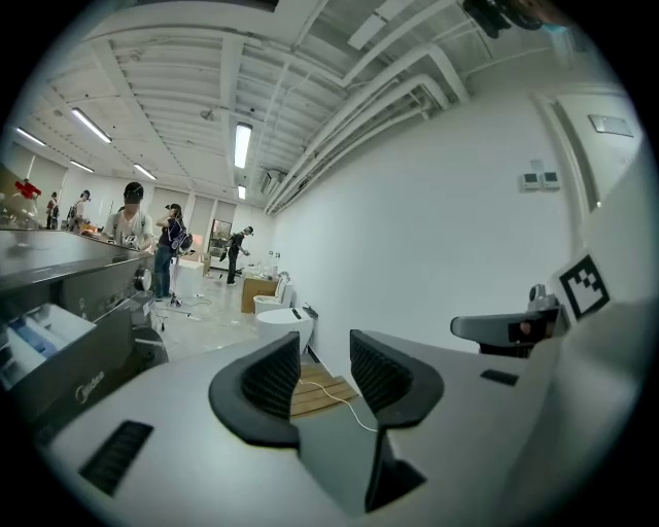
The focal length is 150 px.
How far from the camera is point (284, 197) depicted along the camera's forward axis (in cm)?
364.6

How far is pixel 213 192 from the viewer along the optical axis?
4035mm

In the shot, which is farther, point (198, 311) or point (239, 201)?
point (239, 201)

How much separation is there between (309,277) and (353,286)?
932 millimetres

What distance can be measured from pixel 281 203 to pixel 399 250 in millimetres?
3956

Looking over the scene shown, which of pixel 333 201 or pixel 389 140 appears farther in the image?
pixel 333 201

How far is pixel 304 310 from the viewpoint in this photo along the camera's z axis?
1.927 meters

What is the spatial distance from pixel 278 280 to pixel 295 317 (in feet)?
3.873

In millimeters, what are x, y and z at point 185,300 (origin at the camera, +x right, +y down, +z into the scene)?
(-2507, 714, 2139)

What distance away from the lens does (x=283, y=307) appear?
2.377 m

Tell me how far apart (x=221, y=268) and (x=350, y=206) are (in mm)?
4518

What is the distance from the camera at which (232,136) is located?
1713 millimetres

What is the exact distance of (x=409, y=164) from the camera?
1.036m

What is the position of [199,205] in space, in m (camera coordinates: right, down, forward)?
(-4.059, -1.725, 3.944)

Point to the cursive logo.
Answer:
(89, 389)

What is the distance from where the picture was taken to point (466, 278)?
25.18 inches

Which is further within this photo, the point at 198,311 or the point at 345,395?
the point at 198,311

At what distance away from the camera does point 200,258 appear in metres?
3.549
